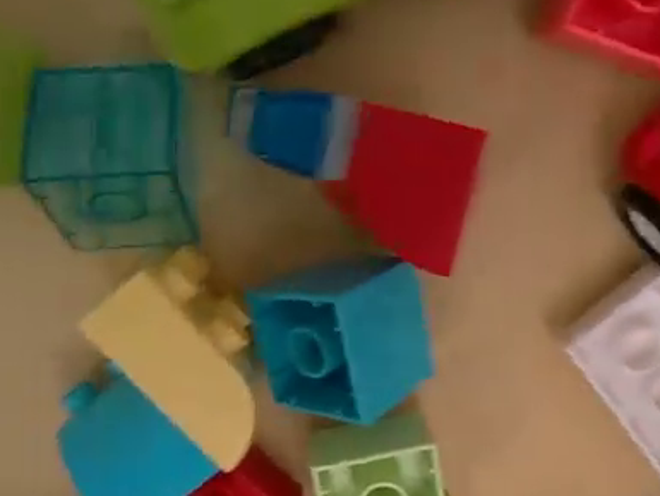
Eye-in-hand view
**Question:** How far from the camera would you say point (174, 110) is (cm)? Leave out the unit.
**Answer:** 15.3

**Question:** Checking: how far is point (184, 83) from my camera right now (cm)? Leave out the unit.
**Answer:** 16.6

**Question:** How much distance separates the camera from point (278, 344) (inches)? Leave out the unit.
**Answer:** 6.8

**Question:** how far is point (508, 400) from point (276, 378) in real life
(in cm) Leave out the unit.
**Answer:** 6.7

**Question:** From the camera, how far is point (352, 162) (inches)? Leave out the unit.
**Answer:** 5.4

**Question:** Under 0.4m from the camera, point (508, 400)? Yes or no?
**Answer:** yes

